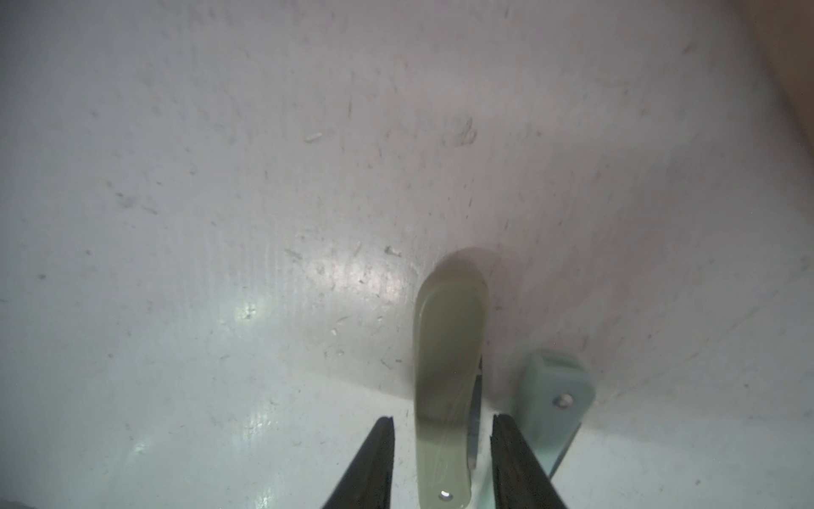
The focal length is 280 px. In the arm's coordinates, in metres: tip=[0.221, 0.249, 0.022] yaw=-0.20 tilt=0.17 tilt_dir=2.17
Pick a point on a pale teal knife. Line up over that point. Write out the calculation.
Pale teal knife: at (555, 396)
Going straight down, the gripper lands at: (433, 426)
Error right in the image ≈ 0.037 m
Error up in the image ≈ 0.014 m
Image right, in the arm's axes = (cos(yaw), sin(yaw)) = (cos(-0.20), sin(-0.20)) = (0.980, -0.199)
Image up, in the arm's axes = (-sin(yaw), cos(yaw)) = (0.199, 0.980)
Move = error right × image right + error up × image up = 0.037 × (0.980, -0.199) + 0.014 × (0.199, 0.980) = (0.039, 0.006) m
New position = tip + move = (0.221, 0.249) + (0.039, 0.006) = (0.260, 0.255) m
Length of the move = √(0.039² + 0.006²) = 0.039 m
Lined up already (within 0.02 m)? 0.039 ≥ 0.02, so no
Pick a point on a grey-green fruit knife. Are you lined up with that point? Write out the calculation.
Grey-green fruit knife: at (449, 353)
Going straight down, the gripper lands at: (433, 426)
Error right in the image ≈ 0.004 m
Error up in the image ≈ 0.027 m
Image right, in the arm's axes = (cos(yaw), sin(yaw)) = (cos(-0.20), sin(-0.20)) = (0.980, -0.199)
Image up, in the arm's axes = (-sin(yaw), cos(yaw)) = (0.199, 0.980)
Move = error right × image right + error up × image up = 0.004 × (0.980, -0.199) + 0.027 × (0.199, 0.980) = (0.009, 0.026) m
New position = tip + move = (0.221, 0.249) + (0.009, 0.026) = (0.230, 0.275) m
Length of the move = √(0.009² + 0.026²) = 0.028 m
Lined up (within 0.02 m)? 0.028 ≥ 0.02, so no
